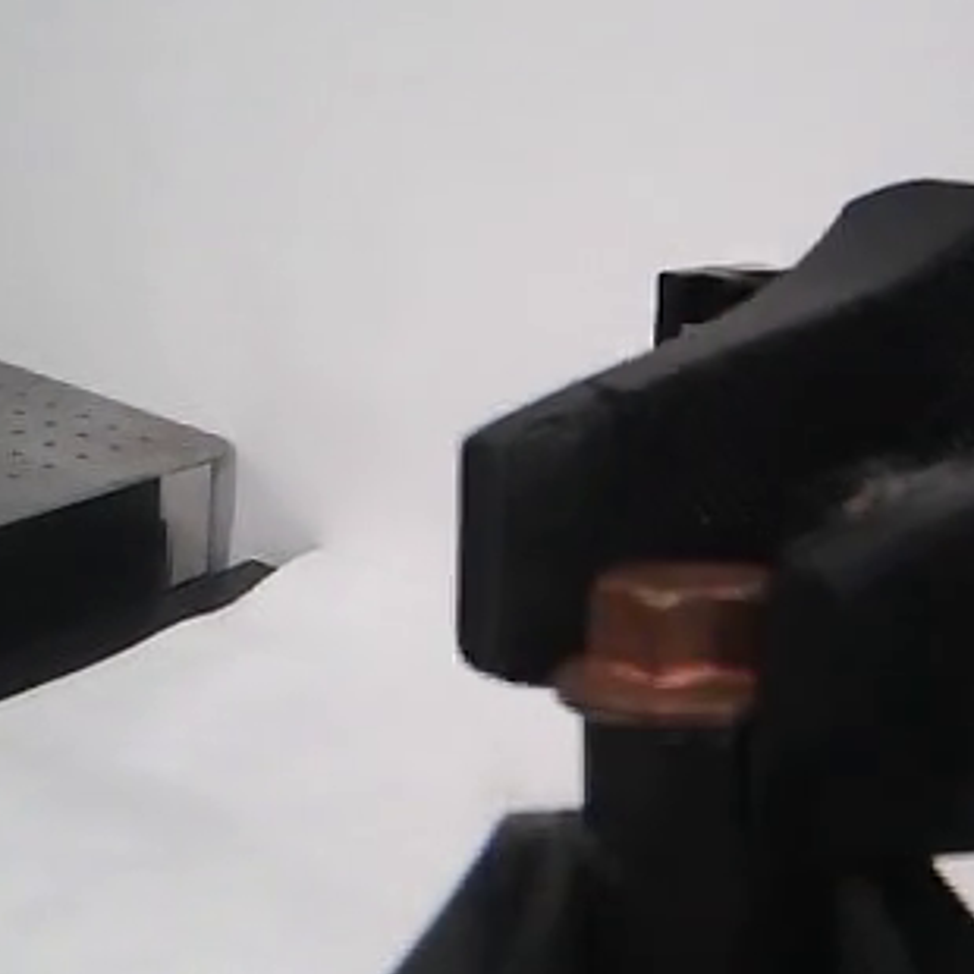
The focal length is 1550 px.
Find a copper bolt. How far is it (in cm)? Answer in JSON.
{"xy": [673, 629], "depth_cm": 10.4}
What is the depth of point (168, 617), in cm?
83.6
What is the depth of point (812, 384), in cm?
13.6
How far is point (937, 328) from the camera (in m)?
0.15
